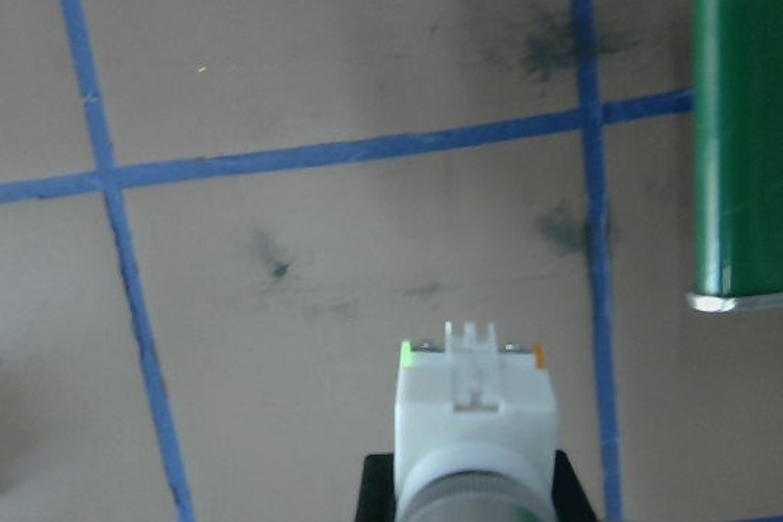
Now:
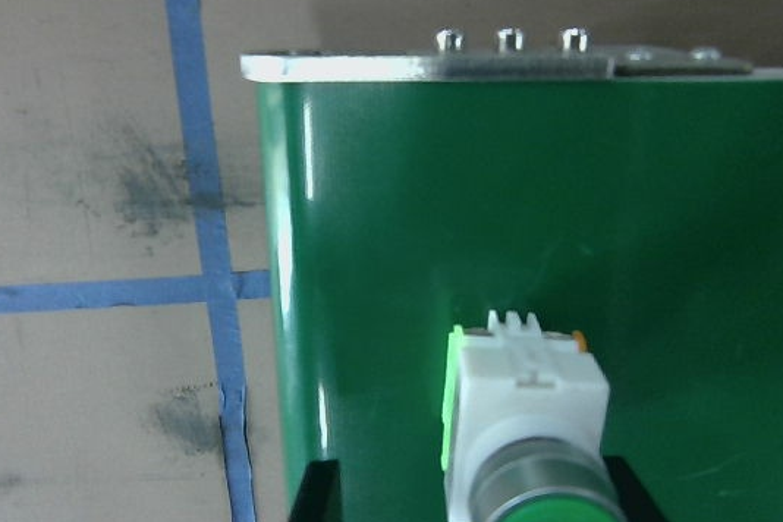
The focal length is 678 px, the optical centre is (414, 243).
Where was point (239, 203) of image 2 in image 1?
[606, 50]
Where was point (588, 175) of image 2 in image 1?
out of view
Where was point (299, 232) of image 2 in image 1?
[731, 4]
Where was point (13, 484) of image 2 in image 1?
[433, 290]
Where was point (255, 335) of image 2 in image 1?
[615, 153]
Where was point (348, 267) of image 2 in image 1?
[760, 27]
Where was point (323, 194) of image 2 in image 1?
out of view
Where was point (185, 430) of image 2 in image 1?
[561, 235]
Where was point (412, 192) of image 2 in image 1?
out of view
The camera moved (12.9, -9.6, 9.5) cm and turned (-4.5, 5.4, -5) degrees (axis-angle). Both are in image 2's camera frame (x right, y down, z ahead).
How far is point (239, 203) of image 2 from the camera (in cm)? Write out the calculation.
Same point in image 1: (606, 50)
Lens distortion: small
Without the rotation = (606, 50) rotated by (4.5, -5.4, 5) degrees = (561, 11)
Parallax in x = 561 - 239 = 322 px
Pixels from centre = 561 - 414 = 147 px
Depth = (focal length * move right - pixels from centre * move ahead) / parallax = (678 * 12.9 - 147 * 9.5) / 322 = (8746.2 - 1396.5) / 322 = 7349.7 / 322 = 22.8 cm
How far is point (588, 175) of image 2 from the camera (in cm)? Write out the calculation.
Same point in image 1: out of view, so can't triangulate
Estimated depth ≈ 16.0 cm
